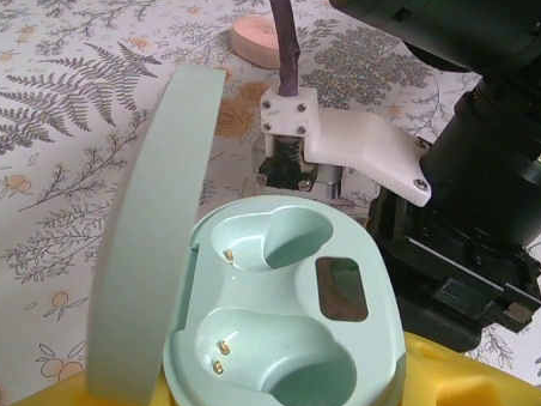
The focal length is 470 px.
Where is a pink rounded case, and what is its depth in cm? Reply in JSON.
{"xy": [259, 40], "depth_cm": 40.2}
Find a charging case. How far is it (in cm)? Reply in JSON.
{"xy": [283, 333], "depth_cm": 7.8}
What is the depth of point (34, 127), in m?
0.330
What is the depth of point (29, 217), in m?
0.281
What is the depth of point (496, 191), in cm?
17.3
